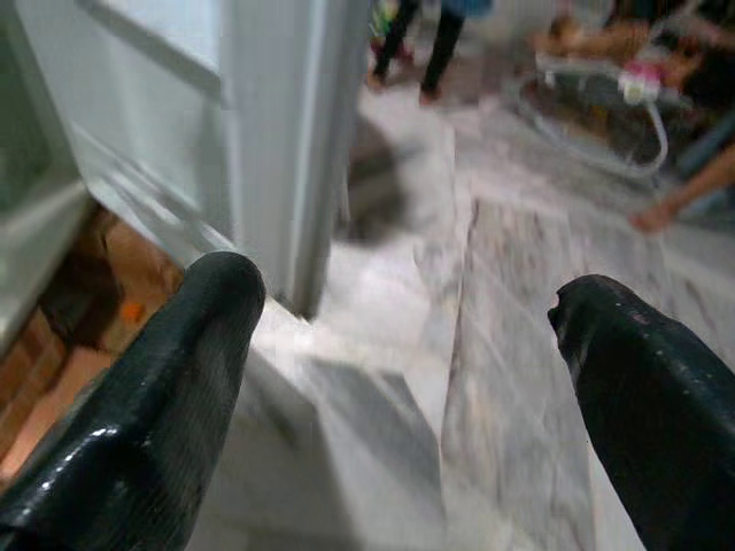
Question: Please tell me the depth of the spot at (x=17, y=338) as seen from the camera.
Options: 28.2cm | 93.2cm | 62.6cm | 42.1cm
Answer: 62.6cm

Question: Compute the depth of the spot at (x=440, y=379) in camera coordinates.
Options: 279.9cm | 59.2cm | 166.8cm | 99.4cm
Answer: 99.4cm

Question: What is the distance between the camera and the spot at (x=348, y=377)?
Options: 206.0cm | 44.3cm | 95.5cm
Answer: 95.5cm

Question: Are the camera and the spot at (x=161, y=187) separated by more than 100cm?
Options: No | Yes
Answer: No

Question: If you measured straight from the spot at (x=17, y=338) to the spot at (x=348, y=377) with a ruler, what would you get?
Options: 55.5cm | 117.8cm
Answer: 55.5cm

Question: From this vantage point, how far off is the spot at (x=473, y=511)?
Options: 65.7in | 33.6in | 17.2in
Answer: 33.6in

